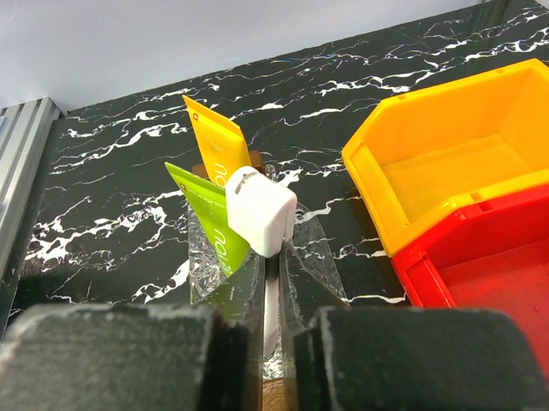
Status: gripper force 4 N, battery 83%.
Q: Tell me the distance from the camera to the point at x=256, y=211.
A: About 11.0 centimeters.
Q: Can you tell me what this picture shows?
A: A gripper is holding a white object near a green tube and a yellow tube on a black marble-patterned surface, with a yellow bin and a red bin to the right.
Q: Estimate depth: the yellow tube at x=216, y=142.
A: About 19.2 centimeters.
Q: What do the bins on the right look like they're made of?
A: They seem to be made of plastic.
Q: Depth check: which is nearer the camera, the surface at x=473, y=229 or the surface at x=507, y=134?
A: The surface at x=473, y=229.
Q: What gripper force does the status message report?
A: 4 N
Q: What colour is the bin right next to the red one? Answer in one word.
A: Yellow
Q: Under 7.8 centimeters from the camera, the green tube at x=211, y=235?
A: No.
